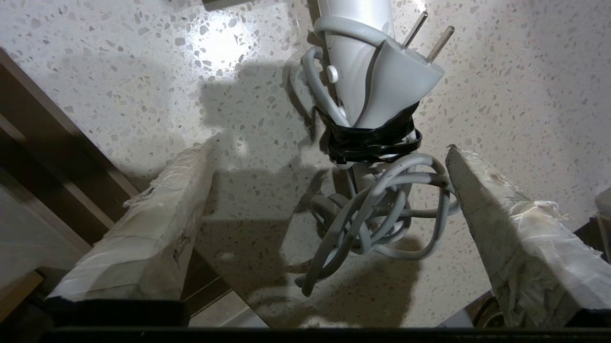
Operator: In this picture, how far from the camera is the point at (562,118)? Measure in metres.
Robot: 0.252 m.
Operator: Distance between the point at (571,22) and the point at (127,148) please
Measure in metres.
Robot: 0.316 m.
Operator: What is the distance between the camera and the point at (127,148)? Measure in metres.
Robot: 0.172 m.
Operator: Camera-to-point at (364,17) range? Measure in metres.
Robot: 0.155 m.
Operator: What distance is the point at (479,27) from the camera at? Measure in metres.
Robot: 0.209 m.
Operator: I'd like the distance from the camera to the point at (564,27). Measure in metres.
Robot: 0.225 m.
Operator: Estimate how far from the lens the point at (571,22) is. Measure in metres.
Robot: 0.225 m.
